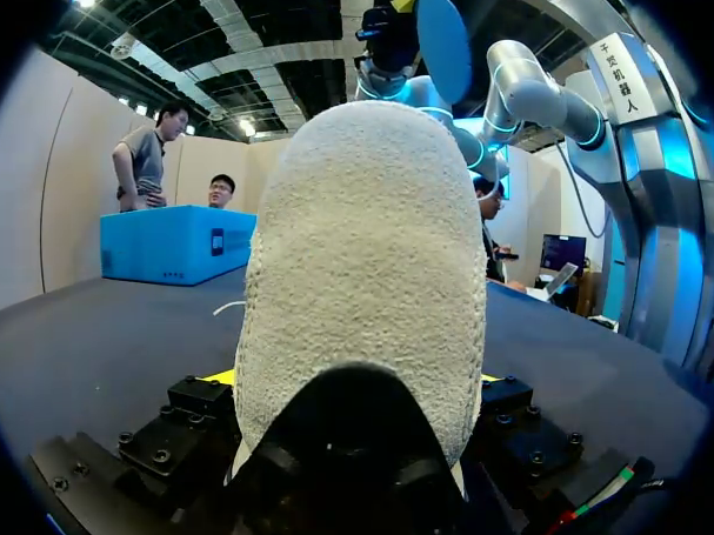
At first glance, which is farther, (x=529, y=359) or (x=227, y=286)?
(x=227, y=286)

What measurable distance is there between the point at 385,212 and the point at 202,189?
9.127 feet

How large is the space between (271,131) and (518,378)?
6.427 meters

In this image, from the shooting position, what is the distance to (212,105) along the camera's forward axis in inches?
154.37

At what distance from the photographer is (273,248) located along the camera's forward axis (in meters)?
0.058

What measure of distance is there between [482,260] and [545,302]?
0.439 m

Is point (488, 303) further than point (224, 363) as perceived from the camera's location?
Yes

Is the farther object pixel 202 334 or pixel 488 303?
pixel 488 303

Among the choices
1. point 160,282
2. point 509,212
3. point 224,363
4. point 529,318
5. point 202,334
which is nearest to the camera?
point 224,363

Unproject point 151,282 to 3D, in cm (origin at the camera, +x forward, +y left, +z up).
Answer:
(35.2, 39.0, -2.7)

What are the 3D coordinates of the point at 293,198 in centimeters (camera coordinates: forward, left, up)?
(5.8, 1.6, 1.7)

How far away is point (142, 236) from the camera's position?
338mm

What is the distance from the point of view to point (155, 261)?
0.349 metres

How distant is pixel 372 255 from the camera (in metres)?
0.054

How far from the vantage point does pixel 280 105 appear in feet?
14.251

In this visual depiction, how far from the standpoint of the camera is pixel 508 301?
0.372m

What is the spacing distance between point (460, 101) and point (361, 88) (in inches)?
11.93

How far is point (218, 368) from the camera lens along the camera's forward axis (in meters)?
0.149

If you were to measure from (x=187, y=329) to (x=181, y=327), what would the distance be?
11 mm

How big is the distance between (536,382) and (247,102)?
6181mm

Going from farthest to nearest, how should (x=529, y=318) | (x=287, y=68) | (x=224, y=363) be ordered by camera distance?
(x=287, y=68) > (x=529, y=318) > (x=224, y=363)

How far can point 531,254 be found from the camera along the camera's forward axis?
2154mm

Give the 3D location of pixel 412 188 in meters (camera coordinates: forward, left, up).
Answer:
(0.058, -0.014, 0.019)
